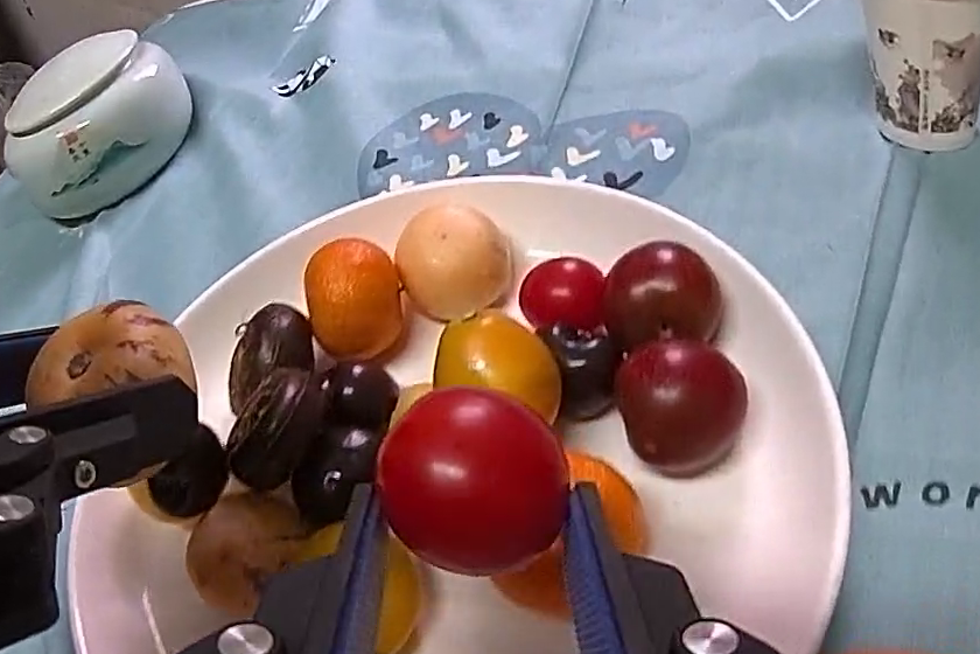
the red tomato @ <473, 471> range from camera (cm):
10.9
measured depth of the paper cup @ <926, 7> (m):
0.233
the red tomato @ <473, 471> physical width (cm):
3.1
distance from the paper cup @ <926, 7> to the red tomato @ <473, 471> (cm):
27.1
